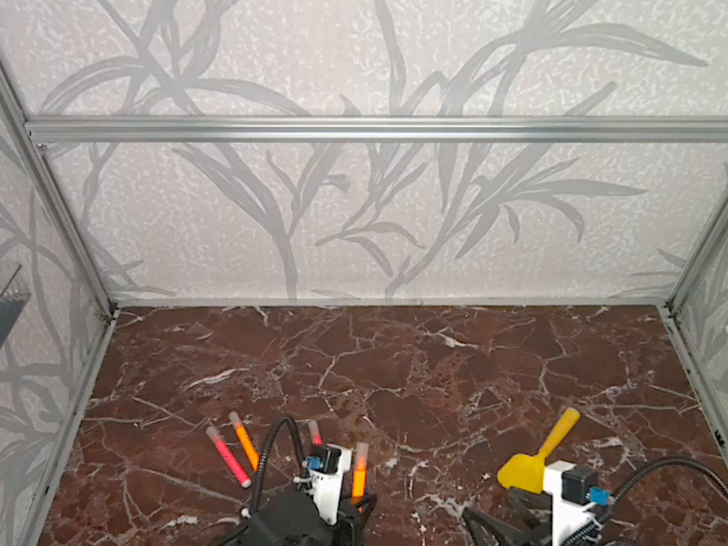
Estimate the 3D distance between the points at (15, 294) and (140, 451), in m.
0.350
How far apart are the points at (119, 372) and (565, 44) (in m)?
0.940
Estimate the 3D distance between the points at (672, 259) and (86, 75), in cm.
110.5
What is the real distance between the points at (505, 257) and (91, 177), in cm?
78.4
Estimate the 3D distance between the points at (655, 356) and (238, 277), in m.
0.842
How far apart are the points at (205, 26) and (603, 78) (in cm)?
60.5
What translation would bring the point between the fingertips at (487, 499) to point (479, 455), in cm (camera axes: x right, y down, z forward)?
5.0, -0.2, 30.6
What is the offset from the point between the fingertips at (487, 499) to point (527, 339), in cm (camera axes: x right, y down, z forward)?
17.7, -20.3, 47.6
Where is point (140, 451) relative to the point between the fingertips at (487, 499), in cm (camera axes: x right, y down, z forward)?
-52.5, -0.9, 30.4
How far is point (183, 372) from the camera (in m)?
1.130
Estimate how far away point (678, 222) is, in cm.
114.2
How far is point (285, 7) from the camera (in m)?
0.851
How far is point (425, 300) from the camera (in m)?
1.259
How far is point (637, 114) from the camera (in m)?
0.978
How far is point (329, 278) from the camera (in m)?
1.237
